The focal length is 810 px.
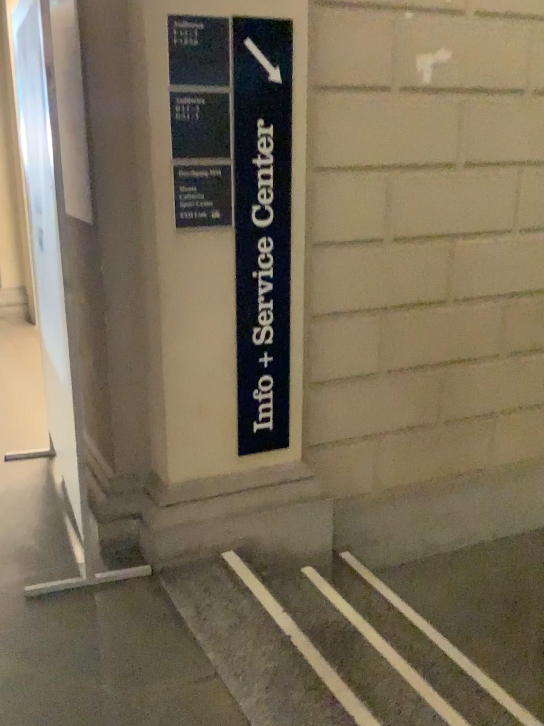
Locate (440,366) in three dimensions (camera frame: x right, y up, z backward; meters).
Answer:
(0.73, -0.01, -3.49)

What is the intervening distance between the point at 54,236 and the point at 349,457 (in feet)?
5.21

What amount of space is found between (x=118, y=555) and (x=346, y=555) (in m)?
1.02

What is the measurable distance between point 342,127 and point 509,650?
2046 millimetres

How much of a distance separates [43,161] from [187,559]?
144 centimetres

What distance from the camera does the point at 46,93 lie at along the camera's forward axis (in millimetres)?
2312

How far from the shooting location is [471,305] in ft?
11.4

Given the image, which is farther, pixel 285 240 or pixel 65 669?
pixel 285 240

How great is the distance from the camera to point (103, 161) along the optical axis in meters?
2.70

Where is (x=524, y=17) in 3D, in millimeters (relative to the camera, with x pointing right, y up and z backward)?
(999, 1367, -3212)

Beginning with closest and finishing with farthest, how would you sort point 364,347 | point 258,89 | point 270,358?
point 258,89 → point 270,358 → point 364,347

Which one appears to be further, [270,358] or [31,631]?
[270,358]

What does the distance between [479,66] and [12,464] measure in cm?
264

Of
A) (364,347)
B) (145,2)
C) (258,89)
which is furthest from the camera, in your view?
(364,347)

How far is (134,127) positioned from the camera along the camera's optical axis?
8.70 ft

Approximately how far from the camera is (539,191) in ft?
11.4

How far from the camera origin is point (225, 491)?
116 inches

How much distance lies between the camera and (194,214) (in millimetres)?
2672

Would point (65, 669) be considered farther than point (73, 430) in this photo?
No

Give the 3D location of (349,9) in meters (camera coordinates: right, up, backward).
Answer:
(0.28, 1.25, -2.88)

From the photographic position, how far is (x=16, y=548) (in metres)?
2.98

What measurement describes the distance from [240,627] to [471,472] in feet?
5.32

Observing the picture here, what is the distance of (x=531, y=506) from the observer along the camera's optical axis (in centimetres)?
395
